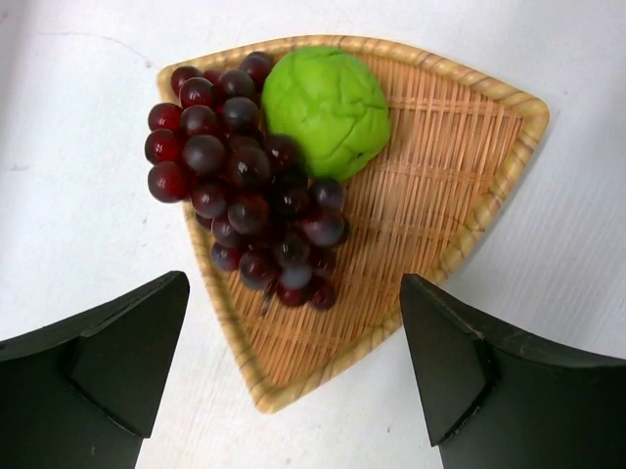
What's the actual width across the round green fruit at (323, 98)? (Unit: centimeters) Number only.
7.0

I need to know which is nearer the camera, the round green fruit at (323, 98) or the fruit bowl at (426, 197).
round green fruit

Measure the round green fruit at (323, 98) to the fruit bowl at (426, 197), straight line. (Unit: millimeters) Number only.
92

